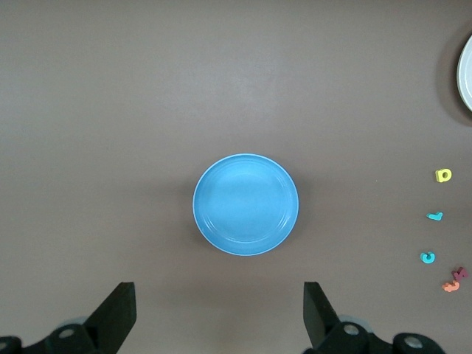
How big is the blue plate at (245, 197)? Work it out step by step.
Real size ≈ 19.6 cm
Opposite edges: (193, 204), (298, 204)
Size in pixels = 298 − 193 = 105 px
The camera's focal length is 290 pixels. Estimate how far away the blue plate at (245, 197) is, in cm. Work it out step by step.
Distance from the camera = focal length × real size ÷ size in pixels = 290 × 19.6 ÷ 105 = 54.1 cm
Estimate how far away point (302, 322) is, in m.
0.60
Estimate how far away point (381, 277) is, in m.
0.58
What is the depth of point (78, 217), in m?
0.56
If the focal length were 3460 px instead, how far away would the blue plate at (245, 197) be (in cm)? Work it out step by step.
Distance from the camera = focal length × real size ÷ size in pixels = 3460 × 19.6 ÷ 105 = 645.9 cm
